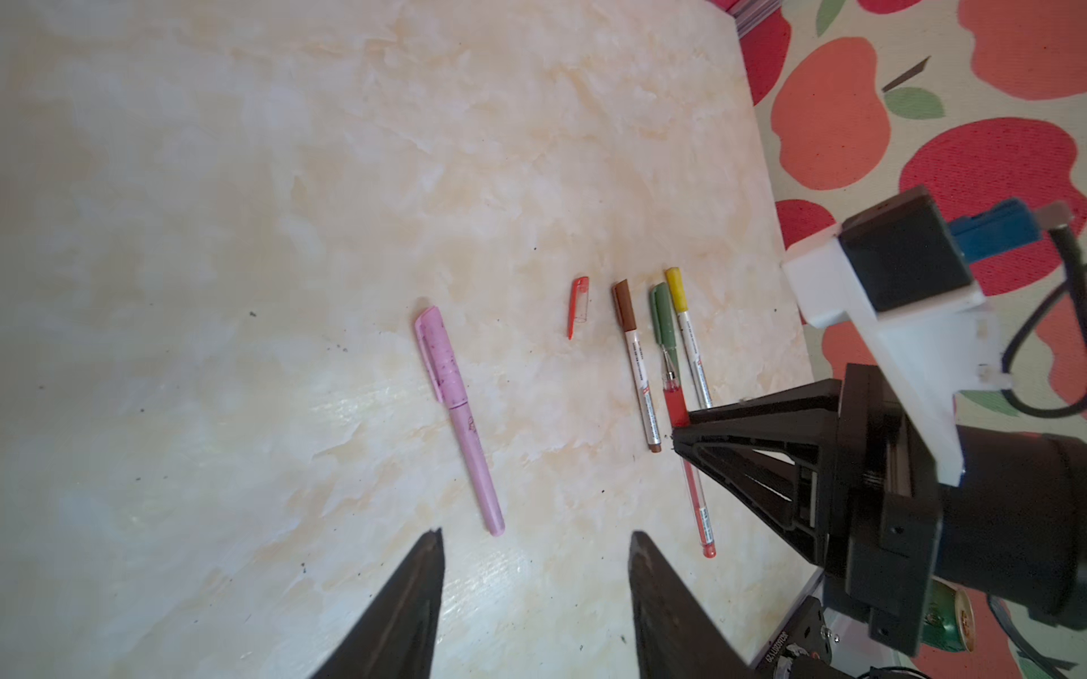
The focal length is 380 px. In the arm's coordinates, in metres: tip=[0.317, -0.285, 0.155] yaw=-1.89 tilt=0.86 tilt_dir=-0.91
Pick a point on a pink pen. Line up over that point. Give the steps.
Pink pen: pixel (458, 412)
Spot straight below the gripper: (388, 479)
Offset right in the image ≈ 0.036 m
Offset up in the image ≈ 0.034 m
Image right, in the arm's axes = (cos(yaw), sin(yaw)) = (cos(-1.89), sin(-1.89)) = (-0.314, -0.949)
Image up, in the arm's axes = (-sin(yaw), cos(yaw)) = (0.949, -0.314)
Move = offset right * image right + offset up * image up = 0.036 * (-0.314, -0.949) + 0.034 * (0.949, -0.314) = (0.021, -0.045) m
New position = tip + move = (0.317, -0.285) + (0.021, -0.045) = (0.338, -0.330) m
Length of the move = sqrt(0.021^2 + (-0.045)^2) = 0.050 m
Lined up before the move (within 0.02 m)? 0.050 >= 0.02, so no
